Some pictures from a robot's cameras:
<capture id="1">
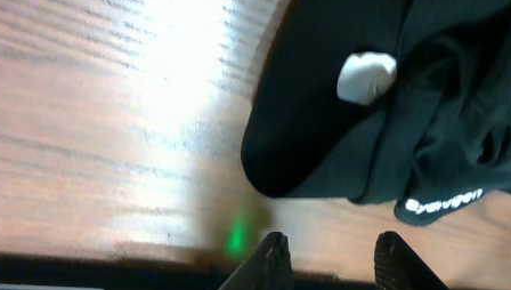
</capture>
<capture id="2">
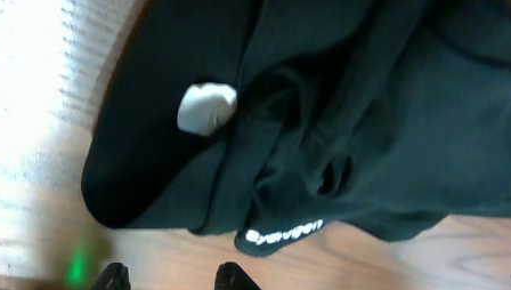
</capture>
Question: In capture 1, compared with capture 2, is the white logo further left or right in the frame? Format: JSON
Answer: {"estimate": "right"}

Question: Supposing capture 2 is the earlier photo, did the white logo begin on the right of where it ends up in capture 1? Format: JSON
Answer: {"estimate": "no"}

